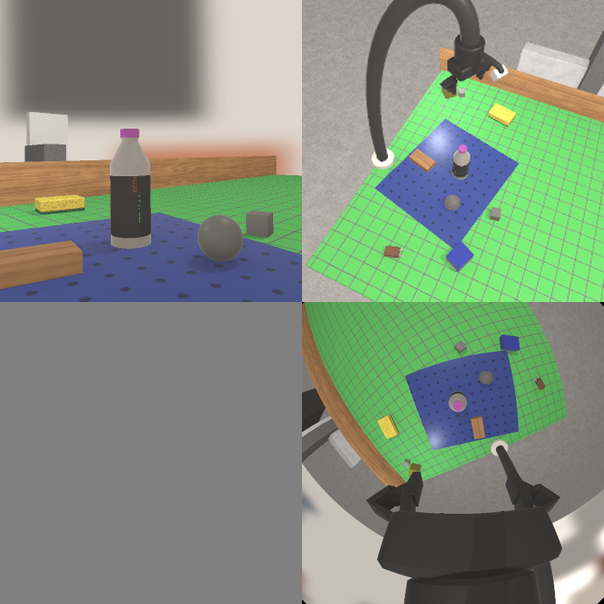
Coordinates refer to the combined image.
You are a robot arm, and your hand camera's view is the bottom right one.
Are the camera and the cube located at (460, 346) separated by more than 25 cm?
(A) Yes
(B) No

A

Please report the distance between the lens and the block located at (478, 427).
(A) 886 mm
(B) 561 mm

B

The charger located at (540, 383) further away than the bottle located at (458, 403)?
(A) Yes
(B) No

A

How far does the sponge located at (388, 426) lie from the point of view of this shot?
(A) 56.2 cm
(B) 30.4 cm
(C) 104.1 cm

A

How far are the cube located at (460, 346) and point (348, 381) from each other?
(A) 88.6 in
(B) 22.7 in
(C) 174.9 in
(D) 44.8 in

B

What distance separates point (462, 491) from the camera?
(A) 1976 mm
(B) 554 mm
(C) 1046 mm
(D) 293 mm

A

